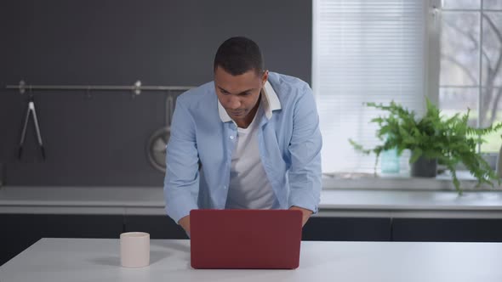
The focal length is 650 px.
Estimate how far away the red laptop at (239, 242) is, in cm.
181.2
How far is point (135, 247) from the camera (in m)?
1.900
